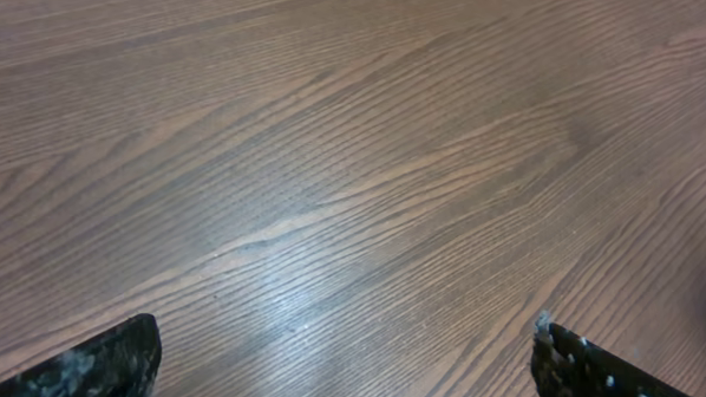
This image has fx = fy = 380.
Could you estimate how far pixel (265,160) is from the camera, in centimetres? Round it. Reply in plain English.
Along the camera's viewing axis, pixel (265,160) is 33 cm out.

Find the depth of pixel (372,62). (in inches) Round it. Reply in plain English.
In camera coordinates, pixel (372,62) has a depth of 16 in.

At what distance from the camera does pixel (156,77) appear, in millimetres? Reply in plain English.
From where the picture was taken, pixel (156,77) is about 336 mm away.

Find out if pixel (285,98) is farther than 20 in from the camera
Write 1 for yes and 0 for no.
0

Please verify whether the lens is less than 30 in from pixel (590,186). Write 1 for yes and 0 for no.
1

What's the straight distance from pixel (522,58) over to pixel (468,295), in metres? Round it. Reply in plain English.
The actual distance between pixel (522,58) and pixel (468,295) is close to 0.31 m.

